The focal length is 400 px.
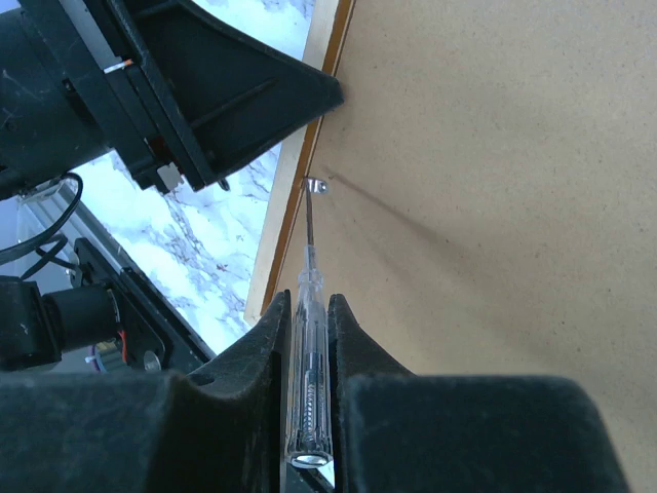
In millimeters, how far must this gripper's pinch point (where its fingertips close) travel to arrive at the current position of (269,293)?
132

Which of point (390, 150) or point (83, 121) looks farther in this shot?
point (390, 150)

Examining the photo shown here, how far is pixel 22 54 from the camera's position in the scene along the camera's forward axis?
135mm

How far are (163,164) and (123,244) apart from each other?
0.994 feet

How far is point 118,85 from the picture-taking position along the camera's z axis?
14.0cm

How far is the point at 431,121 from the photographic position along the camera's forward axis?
17.8cm

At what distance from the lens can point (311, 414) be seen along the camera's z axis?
0.101m

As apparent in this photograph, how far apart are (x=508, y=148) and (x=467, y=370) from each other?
10.4 cm

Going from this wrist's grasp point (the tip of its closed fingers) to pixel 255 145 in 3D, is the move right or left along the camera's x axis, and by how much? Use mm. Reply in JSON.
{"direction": "left", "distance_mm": 28}

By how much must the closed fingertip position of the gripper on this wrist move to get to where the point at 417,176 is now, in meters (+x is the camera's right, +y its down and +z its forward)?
(0.046, -0.054, 0.039)

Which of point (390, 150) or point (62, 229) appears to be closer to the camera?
point (390, 150)

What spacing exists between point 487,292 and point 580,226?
0.047 m

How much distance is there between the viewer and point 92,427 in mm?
31

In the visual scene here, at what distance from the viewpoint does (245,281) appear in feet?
1.015

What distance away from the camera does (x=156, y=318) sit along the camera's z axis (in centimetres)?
40.0

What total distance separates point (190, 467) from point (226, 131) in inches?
5.89

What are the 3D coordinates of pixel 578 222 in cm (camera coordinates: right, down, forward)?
(9.3, -1.0, 15.1)

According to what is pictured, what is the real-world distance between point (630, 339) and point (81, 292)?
0.445 metres

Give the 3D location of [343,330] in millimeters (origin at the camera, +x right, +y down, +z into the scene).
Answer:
(3, 21, 104)

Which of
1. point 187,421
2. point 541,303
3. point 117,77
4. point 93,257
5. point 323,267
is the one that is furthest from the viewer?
point 93,257

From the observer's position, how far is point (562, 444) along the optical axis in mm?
30

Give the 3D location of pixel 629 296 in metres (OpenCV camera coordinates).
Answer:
(0.109, 0.017, 0.145)

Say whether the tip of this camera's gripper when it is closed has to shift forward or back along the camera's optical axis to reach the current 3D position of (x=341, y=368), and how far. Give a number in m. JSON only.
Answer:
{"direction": "back", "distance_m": 0.069}

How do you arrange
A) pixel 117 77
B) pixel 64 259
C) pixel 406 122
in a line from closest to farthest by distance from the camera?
1. pixel 117 77
2. pixel 406 122
3. pixel 64 259

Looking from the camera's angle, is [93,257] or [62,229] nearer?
[93,257]

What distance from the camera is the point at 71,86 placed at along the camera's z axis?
0.139 m

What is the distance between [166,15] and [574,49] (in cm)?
14.7
